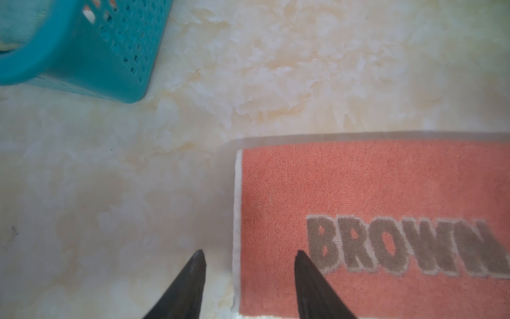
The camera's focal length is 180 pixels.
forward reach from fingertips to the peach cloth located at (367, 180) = 0.061 m
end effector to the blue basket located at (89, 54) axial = 0.067 m
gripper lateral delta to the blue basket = 0.098 m to the left
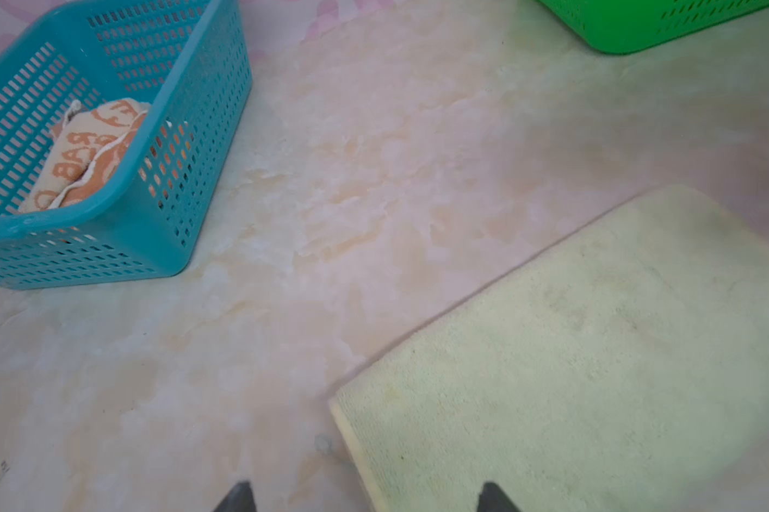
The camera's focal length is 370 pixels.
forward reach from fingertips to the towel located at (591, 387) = 0.096 m
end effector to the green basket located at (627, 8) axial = 0.300 m
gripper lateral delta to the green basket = 0.220 m to the right
